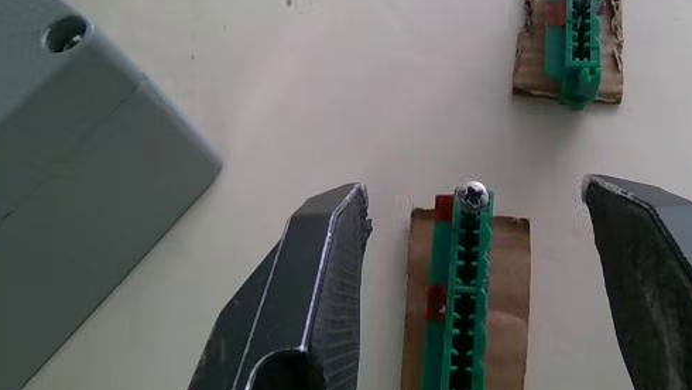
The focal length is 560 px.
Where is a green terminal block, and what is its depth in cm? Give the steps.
Location: (572, 23)
Edges: (547, 19), (599, 19)
Size in pixels = 599 - 547 = 52 px
Actual size ~ 1.3 cm
Depth = focal length * actual size / size in pixels = 560 * 1.3 / 52 = 14.0 cm
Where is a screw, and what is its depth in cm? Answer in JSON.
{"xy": [472, 194], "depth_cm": 11.2}
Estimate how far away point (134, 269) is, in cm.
13.4
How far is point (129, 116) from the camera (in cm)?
10.9
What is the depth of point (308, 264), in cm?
7.1
